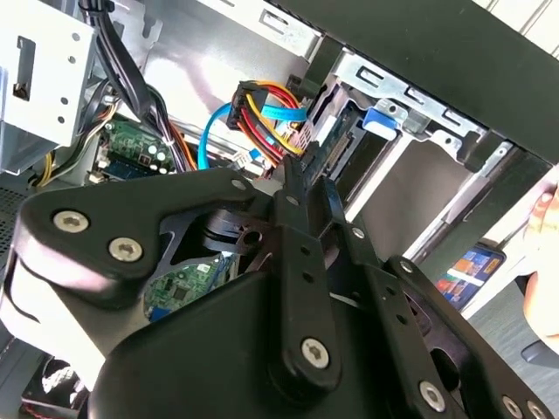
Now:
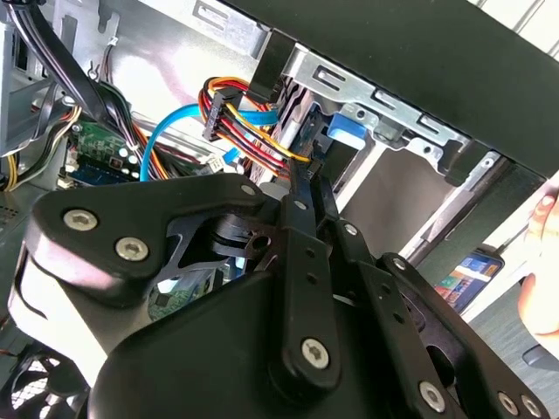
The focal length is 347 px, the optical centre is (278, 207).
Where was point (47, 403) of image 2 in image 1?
[74, 390]
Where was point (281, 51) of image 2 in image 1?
[330, 53]
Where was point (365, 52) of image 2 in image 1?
[402, 55]
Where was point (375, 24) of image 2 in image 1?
[412, 31]
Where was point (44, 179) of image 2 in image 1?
[73, 175]
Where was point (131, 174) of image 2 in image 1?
[159, 170]
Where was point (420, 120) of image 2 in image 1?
[445, 114]
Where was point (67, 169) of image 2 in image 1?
[100, 165]
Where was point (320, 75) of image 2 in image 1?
[362, 74]
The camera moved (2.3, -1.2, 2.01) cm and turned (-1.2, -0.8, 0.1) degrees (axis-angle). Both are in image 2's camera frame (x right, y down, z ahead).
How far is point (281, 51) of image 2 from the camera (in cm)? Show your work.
Same point in image 1: (330, 53)
Lens distortion: small
Corrected for the turn = (330, 53) rotated by (1.2, 0.8, -0.1) degrees = (335, 44)
Disparity in x = 335 − 281 = 54 px
Pixels from centre = 335 − 278 = 57 px
Depth = (focal length × move right − pixels from centre × move ahead) ÷ disparity = (347 × 2.3 − 57 × 2.01) ÷ 54 = (798.1 − 114.57) ÷ 54 = 683.53 ÷ 54 = 12.7 cm
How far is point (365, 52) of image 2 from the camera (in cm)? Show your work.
Same point in image 1: (402, 55)
Lens distortion: small
Corrected for the turn = (402, 55) rotated by (1.2, 0.8, -0.1) degrees = (408, 45)
Disparity in x = 408 − 365 = 43 px
Pixels from centre = 408 − 278 = 130 px
Depth = (focal length × move right − pixels from centre × move ahead) ÷ disparity = (347 × 2.3 − 130 × 2.01) ÷ 43 = (798.1 − 261.3) ÷ 43 = 536.8 ÷ 43 = 12.5 cm
